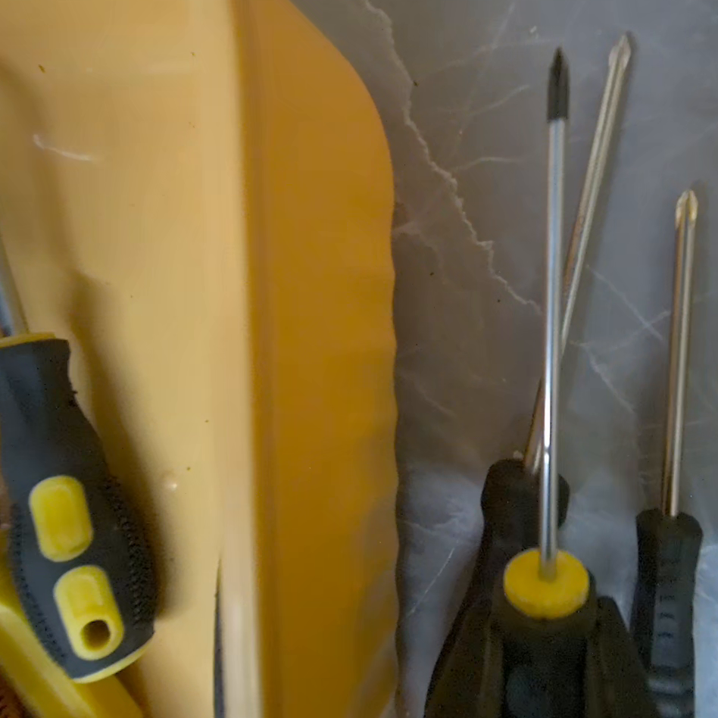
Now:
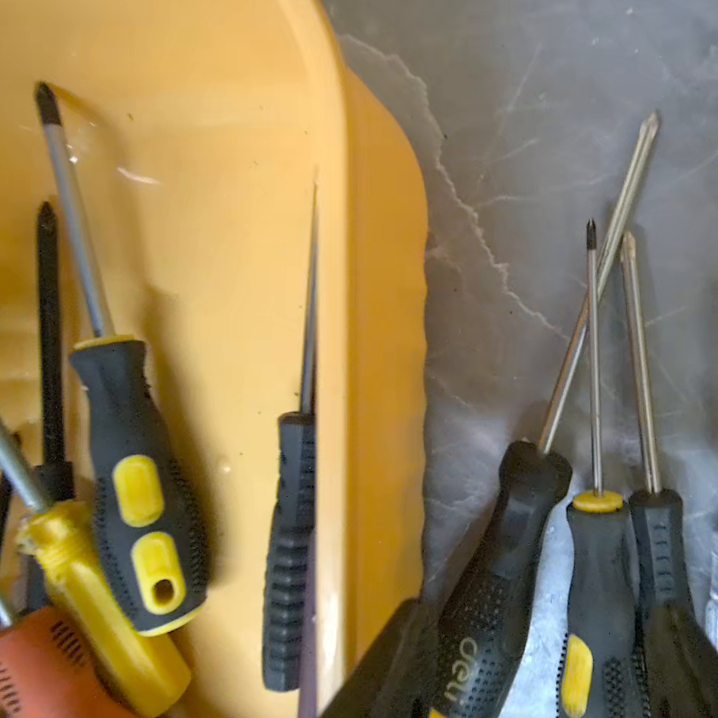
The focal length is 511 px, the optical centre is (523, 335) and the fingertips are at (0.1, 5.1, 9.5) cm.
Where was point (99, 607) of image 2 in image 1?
[24, 651]
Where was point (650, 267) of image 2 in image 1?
[666, 245]
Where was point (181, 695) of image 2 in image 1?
out of view
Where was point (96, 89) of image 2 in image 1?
out of view
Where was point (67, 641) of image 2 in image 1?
out of view
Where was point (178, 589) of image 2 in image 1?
[114, 630]
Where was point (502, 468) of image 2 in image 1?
[484, 494]
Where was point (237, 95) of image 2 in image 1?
[161, 38]
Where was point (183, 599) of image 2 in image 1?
[121, 640]
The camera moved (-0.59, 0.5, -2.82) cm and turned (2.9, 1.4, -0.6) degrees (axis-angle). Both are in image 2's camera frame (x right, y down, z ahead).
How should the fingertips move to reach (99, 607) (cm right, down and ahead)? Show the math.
In image 1: (24, 651)
Lens distortion: small
Without the rotation = (24, 651) rotated by (-2.9, -1.4, 0.6) degrees = (-22, 691)
Shift in x = -22 − 99 = -121 px
Pixels from centre = -22 − 523 = -545 px
Depth = (focal length × move right − pixels from centre × move ahead) ÷ shift = (511 × (-0.59) − (-545) × (-2.82)) ÷ (-121) = (-301.49 − 1536.9) ÷ (-121) = -1838.39 ÷ (-121) = 15.2 cm
Right of the camera ≈ -12.7 cm
Down from the camera ≈ 7.6 cm
Offset = (right, down, depth) − fingertips = (-12.7, 7.6, 15.2) − (0.1, 5.1, 9.5) = (-12.8, 2.5, 5.7) cm
Between the fingers? no
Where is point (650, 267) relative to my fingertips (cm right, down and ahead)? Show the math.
In image 1: (666, 245)
Lens distortion: small
Without the rotation = (666, 245) rotated by (-2.9, -1.4, 0.6) degrees = (652, 273)
Shift in y = 273 − 267 = 6 px, too small to triangulate
Depth by eye ≈ 15.5 cm
Right of the camera ≈ 3.9 cm
Down from the camera ≈ -1.9 cm
Offset = (right, down, depth) − fingertips = (3.9, -1.9, 15.5) − (0.1, 5.1, 9.5) = (3.8, -7.0, 6.0) cm
Between the fingers? no
